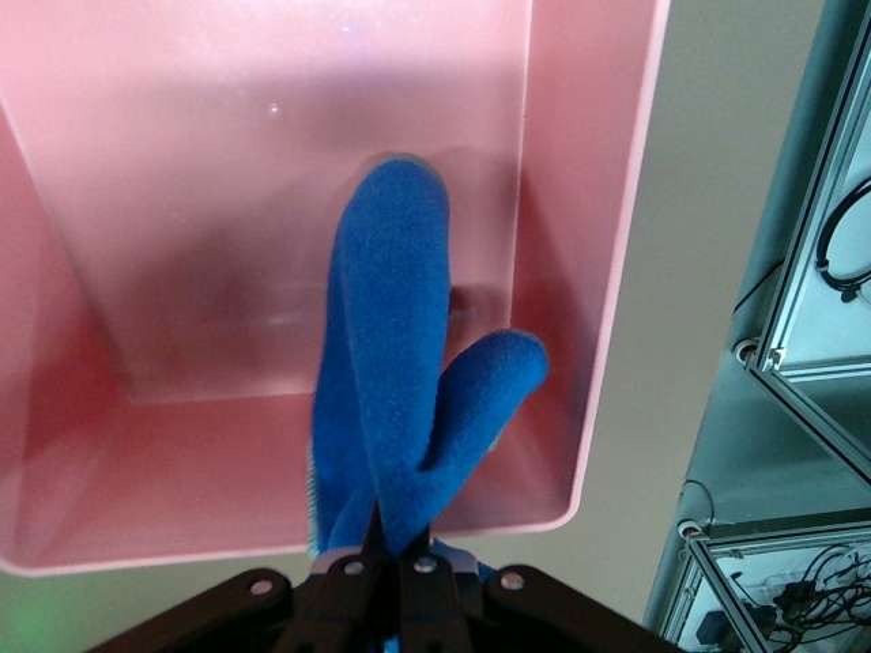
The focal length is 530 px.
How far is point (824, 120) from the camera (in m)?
0.975
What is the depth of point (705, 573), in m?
1.456
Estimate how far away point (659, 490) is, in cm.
38.1
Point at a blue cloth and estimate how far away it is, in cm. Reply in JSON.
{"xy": [403, 429], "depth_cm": 14.5}
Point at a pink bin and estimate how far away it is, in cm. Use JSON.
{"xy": [188, 143], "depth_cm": 22.8}
